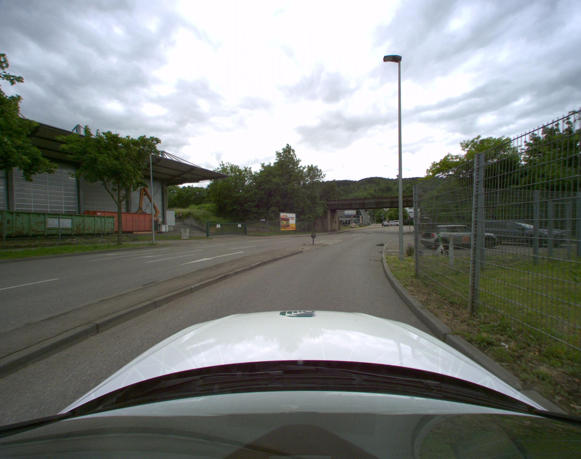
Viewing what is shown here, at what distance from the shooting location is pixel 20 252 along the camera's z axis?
1151 cm

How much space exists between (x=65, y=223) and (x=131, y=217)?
10.9m

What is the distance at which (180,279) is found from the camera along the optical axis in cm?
583

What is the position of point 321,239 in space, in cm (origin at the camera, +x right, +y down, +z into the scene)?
(303, 121, 2429)

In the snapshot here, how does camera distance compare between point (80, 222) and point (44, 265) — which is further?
point (80, 222)

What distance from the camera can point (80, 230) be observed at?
17706 mm

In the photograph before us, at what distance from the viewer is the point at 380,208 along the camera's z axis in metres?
42.7

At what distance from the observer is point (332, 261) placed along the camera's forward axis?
9.66m

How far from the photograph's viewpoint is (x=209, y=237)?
25.3 m

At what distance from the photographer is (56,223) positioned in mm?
16331

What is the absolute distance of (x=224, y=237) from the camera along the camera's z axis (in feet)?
90.6

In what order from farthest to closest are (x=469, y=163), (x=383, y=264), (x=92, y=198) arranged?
(x=92, y=198) → (x=383, y=264) → (x=469, y=163)

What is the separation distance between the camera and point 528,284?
181 inches

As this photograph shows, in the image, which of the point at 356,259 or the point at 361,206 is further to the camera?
the point at 361,206

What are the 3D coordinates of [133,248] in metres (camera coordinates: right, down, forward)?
(-11.46, 1.45, 15.48)

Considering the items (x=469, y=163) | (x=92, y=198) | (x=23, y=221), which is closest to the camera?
(x=469, y=163)

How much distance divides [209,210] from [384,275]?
170ft

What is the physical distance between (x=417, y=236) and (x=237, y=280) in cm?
510

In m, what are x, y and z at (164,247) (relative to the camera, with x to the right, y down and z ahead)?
(-10.02, 1.48, 16.79)

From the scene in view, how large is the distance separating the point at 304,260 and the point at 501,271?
6.61 meters

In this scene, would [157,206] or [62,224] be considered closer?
[62,224]

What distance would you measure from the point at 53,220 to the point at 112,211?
1364 cm

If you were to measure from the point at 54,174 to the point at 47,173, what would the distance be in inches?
19.4
